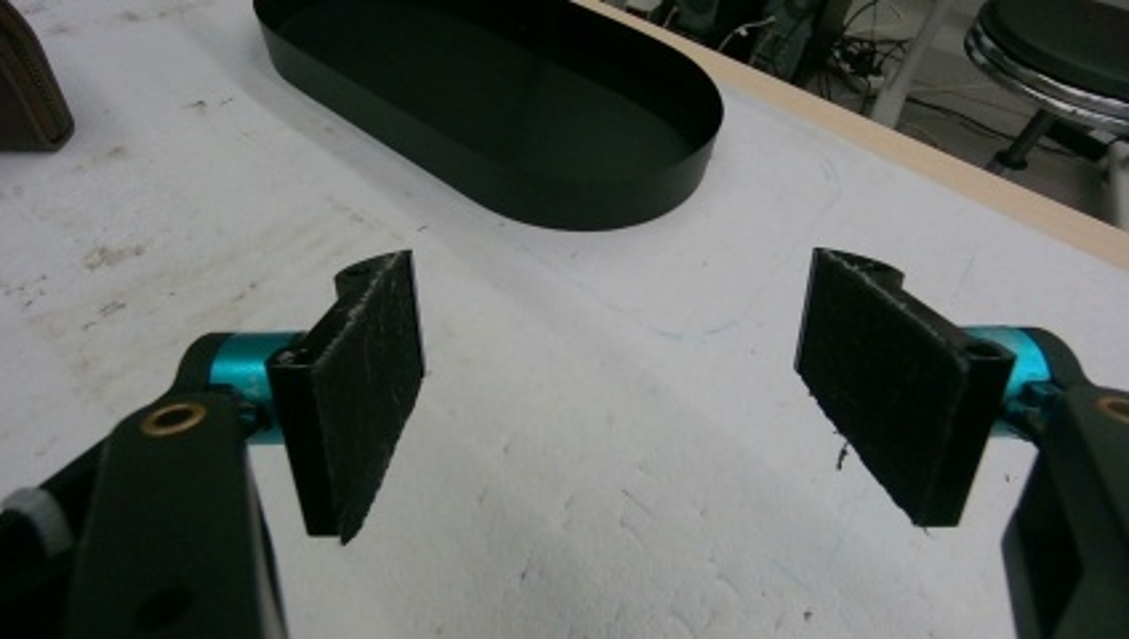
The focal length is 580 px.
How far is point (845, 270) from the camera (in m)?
0.098
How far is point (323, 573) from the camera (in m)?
0.171
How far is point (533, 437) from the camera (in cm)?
20.5
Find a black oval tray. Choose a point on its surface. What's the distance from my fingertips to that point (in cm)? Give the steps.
Where the fingertips would meet: at (609, 352), depth: about 11.2 cm
Black oval tray: at (547, 107), depth: about 33.7 cm
Ahead = object depth - fingertip depth = 33.7 - 11.2 = 22.5 cm
Right of the fingertips: about -1.8 cm
Down from the fingertips: about -12.9 cm
Total distance = sqrt(ahead^2 + right^2 + down^2) = sqrt(22.5^2 + (-1.8)^2 + (-12.9)^2) = 26.0 cm
